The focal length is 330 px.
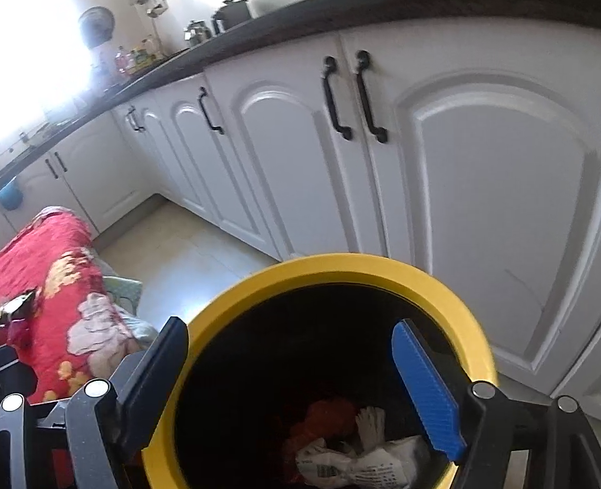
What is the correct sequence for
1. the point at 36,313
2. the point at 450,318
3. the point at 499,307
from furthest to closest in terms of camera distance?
the point at 499,307, the point at 36,313, the point at 450,318

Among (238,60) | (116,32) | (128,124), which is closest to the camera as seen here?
(238,60)

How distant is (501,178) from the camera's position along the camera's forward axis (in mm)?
307

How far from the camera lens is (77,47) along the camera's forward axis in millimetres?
1483

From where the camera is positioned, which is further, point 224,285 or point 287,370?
point 224,285

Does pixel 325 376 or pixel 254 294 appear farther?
pixel 325 376

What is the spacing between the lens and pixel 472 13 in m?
0.209

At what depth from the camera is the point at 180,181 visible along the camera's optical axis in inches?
49.00

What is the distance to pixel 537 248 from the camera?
317 mm

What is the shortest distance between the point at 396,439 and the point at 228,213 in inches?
33.85

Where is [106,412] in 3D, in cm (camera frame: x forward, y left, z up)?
(6.3, 4.9, -4.3)

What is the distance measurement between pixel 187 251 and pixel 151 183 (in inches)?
24.74

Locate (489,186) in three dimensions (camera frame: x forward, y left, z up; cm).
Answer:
(32.7, -22.1, 6.7)

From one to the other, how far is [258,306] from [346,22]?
1.090ft

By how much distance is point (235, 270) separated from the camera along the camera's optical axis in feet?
3.730

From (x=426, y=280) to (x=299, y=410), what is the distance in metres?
0.261

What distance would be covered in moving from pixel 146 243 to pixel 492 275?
1516 mm

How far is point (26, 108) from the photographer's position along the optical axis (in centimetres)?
139.9

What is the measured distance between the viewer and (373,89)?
362 millimetres

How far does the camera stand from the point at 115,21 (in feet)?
5.119

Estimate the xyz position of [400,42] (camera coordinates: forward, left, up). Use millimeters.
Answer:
(292, -111, 220)

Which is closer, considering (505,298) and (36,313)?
(36,313)

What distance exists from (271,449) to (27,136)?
2.280m
